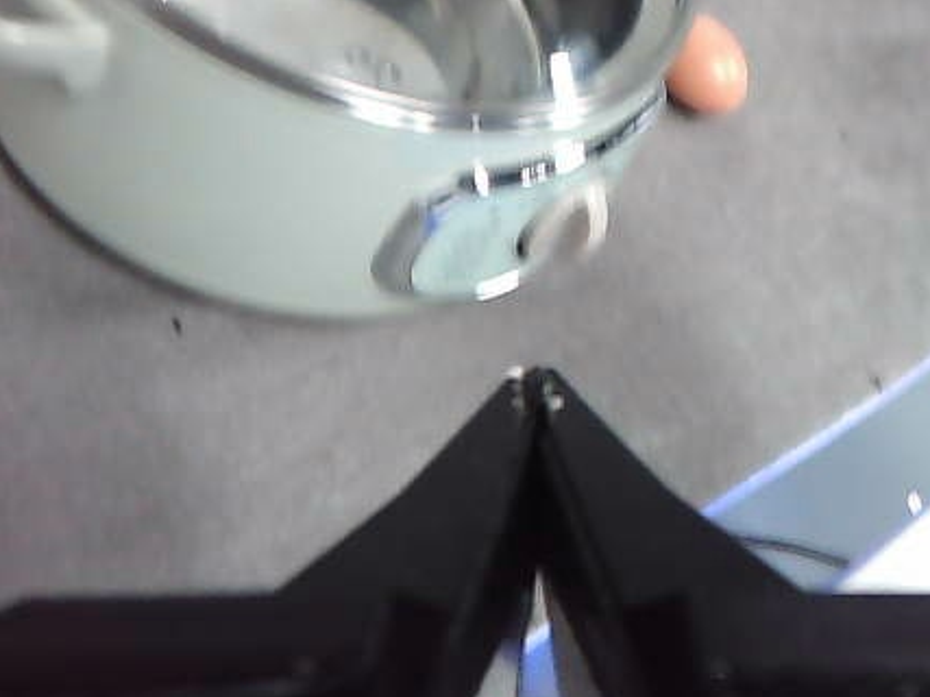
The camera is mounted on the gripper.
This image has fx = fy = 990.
Prompt: I want to know the distance between the gripper fingertips and the pot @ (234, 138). [mm] Roughly is fine. Just the number.
Response: 167

